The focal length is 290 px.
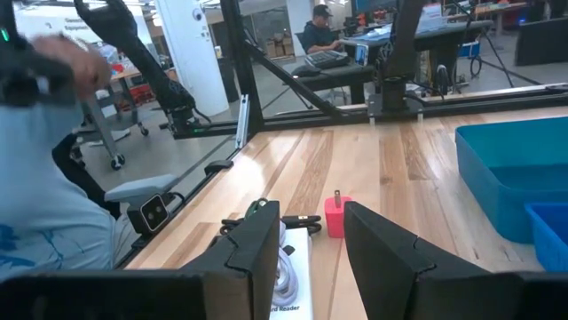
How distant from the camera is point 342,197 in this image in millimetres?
366

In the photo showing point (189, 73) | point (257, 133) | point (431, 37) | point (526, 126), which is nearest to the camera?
point (526, 126)

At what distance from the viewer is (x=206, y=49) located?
4181mm

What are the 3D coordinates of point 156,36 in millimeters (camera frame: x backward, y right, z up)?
(-4322, -1948, 1916)

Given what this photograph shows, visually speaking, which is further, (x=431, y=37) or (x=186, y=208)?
(x=431, y=37)

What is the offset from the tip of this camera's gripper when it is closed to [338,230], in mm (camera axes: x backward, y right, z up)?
(-242, 54, -64)

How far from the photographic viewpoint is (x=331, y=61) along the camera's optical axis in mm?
1193

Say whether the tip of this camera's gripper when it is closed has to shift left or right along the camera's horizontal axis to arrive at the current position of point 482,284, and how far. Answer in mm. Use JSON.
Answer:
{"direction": "right", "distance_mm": 18}

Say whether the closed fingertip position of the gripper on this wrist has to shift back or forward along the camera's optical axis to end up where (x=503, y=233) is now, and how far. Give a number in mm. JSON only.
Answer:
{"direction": "forward", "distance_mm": 194}

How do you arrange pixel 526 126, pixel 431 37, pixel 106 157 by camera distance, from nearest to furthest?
pixel 526 126
pixel 431 37
pixel 106 157

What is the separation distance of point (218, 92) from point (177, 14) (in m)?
1.18

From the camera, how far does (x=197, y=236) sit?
16.33 inches

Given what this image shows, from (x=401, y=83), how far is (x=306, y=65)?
587 millimetres

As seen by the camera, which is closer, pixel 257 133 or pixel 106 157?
pixel 257 133

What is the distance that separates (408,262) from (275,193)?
42.8 cm

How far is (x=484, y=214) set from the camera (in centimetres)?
34.5

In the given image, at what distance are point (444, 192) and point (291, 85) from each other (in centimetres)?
46.7

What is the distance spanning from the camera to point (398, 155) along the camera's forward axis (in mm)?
529

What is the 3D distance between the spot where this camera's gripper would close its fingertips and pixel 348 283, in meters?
0.22

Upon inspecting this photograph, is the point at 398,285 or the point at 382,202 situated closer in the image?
the point at 398,285

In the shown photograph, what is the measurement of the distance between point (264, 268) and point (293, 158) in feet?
1.75

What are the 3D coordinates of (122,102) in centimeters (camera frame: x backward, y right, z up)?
(-365.7, -207.9, 76.9)

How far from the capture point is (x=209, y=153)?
3215mm

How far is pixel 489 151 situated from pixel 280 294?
0.38 metres

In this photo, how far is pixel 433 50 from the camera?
109.6cm

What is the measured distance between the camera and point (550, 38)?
354.2 centimetres

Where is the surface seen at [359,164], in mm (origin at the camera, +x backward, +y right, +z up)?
(-526, 136, -2)
